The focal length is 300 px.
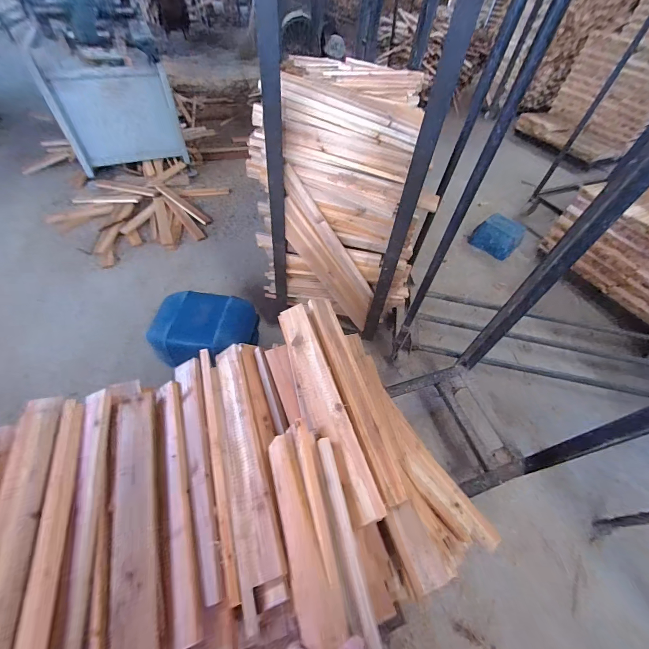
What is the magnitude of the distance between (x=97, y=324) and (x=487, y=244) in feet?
8.31

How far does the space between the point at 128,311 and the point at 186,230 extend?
2.348 feet

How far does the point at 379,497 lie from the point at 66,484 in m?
0.62

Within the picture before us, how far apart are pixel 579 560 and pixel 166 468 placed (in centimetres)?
143.6

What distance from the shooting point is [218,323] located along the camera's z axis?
4.246 feet

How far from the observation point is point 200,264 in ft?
6.20

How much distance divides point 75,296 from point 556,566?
255.3cm

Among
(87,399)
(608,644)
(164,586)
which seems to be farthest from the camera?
(608,644)

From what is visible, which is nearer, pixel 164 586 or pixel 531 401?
pixel 164 586

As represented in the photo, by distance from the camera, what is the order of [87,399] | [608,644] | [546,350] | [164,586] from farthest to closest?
1. [546,350]
2. [608,644]
3. [87,399]
4. [164,586]

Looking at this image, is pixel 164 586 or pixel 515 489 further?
pixel 515 489

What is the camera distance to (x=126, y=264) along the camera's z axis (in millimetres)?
1843

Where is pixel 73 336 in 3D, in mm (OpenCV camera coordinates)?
(-1281, 60, 1544)

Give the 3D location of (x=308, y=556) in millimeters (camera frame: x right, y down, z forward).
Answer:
(-25, 369, 481)

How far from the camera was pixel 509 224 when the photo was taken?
2161mm

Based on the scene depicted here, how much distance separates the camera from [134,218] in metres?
2.04

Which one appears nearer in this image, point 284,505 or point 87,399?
point 284,505

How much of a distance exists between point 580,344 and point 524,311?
3.300ft

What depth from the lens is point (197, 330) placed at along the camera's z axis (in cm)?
128.1

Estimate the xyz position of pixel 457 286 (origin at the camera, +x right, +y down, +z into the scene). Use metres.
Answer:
(0.815, -0.231, 1.849)

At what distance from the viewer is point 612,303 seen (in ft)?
6.20

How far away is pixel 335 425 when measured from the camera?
610 mm

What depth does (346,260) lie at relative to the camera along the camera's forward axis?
115.8 cm
